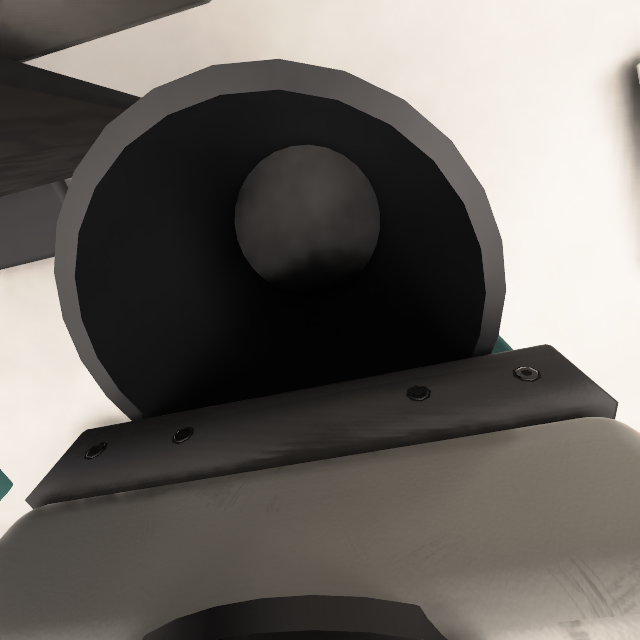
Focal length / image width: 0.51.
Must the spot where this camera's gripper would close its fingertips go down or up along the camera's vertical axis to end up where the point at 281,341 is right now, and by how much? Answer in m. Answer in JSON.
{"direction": "down", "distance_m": 0.022}

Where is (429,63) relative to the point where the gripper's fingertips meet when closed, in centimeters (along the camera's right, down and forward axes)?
(8.9, -19.8, 9.2)

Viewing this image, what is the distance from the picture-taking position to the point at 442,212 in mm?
78

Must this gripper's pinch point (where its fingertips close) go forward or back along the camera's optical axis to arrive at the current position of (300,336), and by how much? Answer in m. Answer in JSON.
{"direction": "back", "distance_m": 0.028}

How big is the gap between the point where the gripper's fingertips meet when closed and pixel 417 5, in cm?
25.4

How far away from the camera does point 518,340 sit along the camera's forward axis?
39.1cm

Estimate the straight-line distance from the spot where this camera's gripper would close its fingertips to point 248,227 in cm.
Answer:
5.6

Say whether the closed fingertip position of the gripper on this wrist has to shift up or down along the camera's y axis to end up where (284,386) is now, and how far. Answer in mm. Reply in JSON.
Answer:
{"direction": "down", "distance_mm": 37}

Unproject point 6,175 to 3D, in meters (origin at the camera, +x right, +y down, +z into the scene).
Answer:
(-0.153, -0.070, 0.165)

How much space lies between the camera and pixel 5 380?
43.1cm

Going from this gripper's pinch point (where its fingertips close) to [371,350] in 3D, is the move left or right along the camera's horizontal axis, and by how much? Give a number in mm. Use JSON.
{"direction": "right", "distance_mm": 18}

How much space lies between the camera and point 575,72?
0.278 metres

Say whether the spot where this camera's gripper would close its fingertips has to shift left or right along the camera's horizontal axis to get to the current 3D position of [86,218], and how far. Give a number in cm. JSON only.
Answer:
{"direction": "left", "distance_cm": 4.6}

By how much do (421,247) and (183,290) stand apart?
8.3 cm

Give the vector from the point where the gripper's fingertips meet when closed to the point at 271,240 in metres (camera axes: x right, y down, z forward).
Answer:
(-0.028, -0.032, 0.004)

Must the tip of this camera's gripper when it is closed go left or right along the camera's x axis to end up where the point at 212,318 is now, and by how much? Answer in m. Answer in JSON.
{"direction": "left", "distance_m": 0.043}

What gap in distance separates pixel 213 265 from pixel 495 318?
118mm

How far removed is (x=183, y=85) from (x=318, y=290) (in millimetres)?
150

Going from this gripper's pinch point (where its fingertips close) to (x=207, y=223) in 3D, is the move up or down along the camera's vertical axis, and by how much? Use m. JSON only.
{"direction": "up", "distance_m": 0.028}

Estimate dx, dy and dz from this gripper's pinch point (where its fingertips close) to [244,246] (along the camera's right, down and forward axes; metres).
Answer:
(-0.044, -0.029, 0.006)
